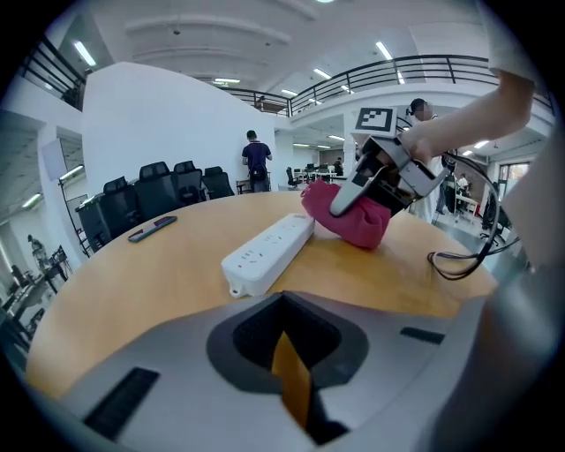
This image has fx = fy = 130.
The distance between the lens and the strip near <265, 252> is 16 cm.
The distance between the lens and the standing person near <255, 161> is 223 cm.
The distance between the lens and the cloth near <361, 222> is 18 cm.
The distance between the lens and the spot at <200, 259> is 19 cm.
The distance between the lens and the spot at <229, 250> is 22 cm.
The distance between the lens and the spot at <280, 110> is 433 cm.
